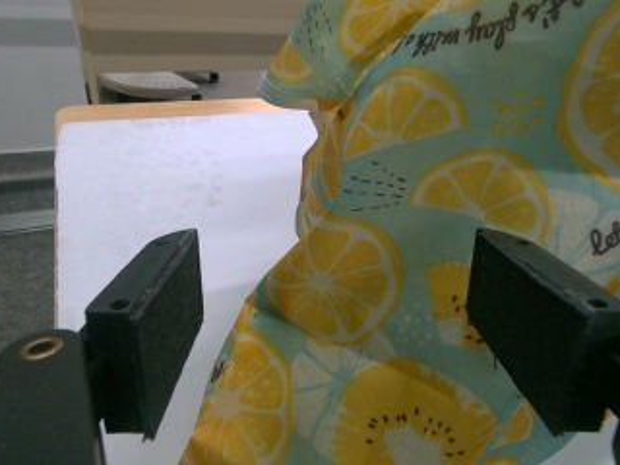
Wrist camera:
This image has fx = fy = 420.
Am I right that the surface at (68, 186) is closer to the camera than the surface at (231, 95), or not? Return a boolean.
True

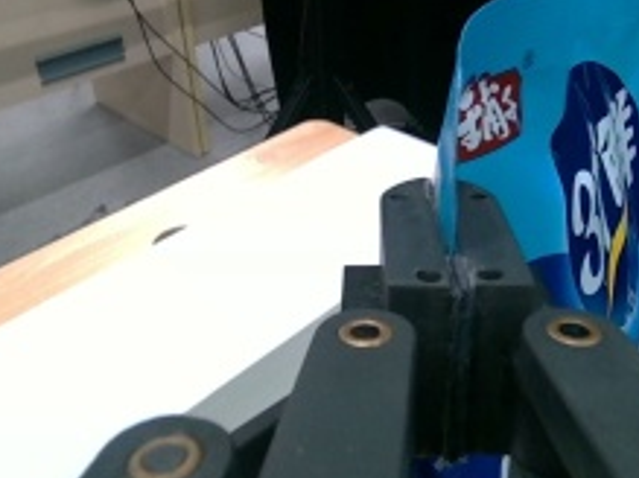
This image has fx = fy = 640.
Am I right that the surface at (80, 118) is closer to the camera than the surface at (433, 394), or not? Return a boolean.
False

